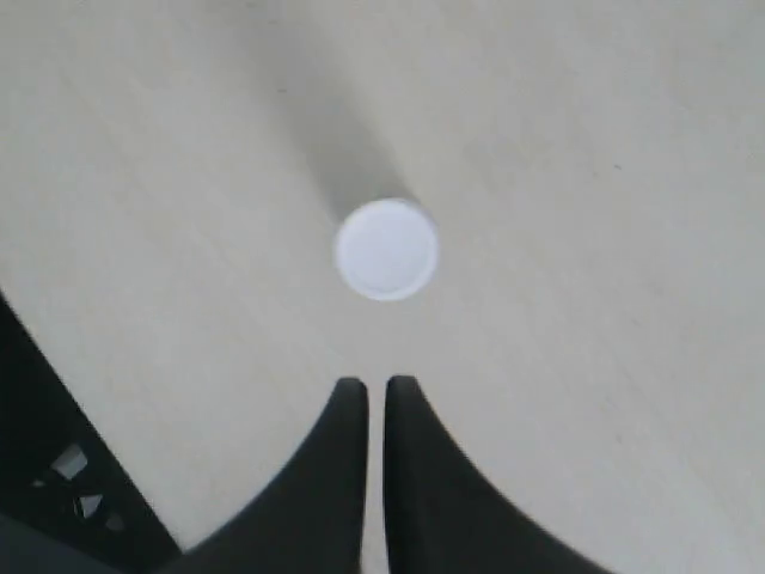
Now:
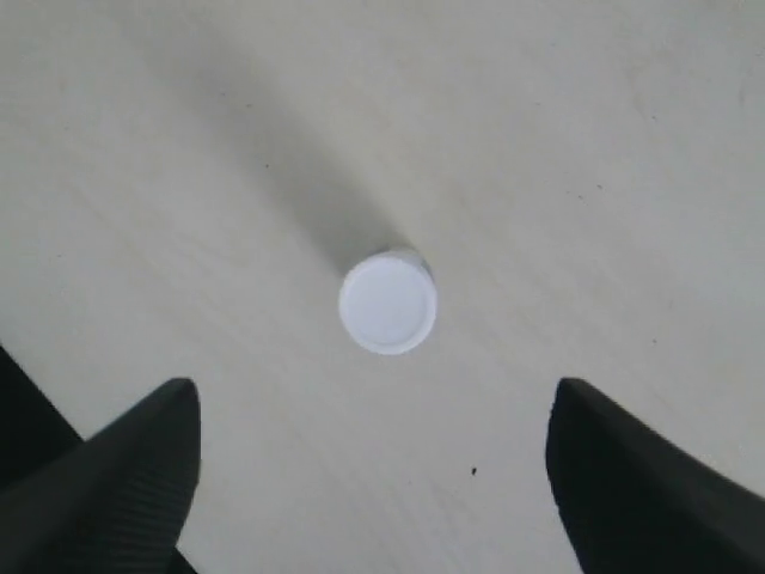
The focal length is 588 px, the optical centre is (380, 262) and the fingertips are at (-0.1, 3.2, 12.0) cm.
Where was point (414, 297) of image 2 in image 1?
[418, 247]
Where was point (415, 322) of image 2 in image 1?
[411, 272]
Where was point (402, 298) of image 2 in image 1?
[405, 246]
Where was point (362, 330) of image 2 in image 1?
[355, 271]
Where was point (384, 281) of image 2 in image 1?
[390, 226]
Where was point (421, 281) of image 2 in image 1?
[428, 232]
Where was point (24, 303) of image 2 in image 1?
out of view
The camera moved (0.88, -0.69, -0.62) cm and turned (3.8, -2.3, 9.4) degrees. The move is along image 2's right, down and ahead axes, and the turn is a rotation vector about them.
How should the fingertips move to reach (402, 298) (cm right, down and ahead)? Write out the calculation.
In image 1: (405, 246)
Lens distortion: small
With the camera's turn undone = (405, 246) rotated by (-3.8, 2.3, -9.4) degrees = (429, 279)
Disparity in x = 429 - 402 = 27 px
Pixels from centre = 429 - 380 = 49 px
Depth = (focal length · move right - pixels from centre · move ahead) / disparity = (588 · 0.88 - 49 · (-0.62)) / 27 = (517.44 - (-30.38)) / 27 = 547.82 / 27 = 20.3 cm
Right of the camera = (x - centre x) · depth / focal length = (402 - 380) · 20.3 / 588 = 0.8 cm
Down from the camera = (y - centre y) · depth / focal length = (298 - 262) · 20.3 / 588 = 1.2 cm
From the fingertips = (right, down, depth) - fingertips = (0.8, 1.2, 20.3) - (-0.1, 3.2, 12.0) = (0.9, -2.0, 8.3) cm
Would closing now pinch that exact spot? no
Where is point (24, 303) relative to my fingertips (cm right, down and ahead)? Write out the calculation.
In image 1: out of view, so can't triangulate
Estimated depth ≈ 30.5 cm
Right of the camera ≈ -18.3 cm
Down from the camera ≈ 2.1 cm
From the fingertips = (right, down, depth) - fingertips = (-18.3, 2.1, 30.5) - (-0.1, 3.2, 12.0) = (-18.2, -1.1, 18.5) cm
Would closing now pinch that exact spot? no
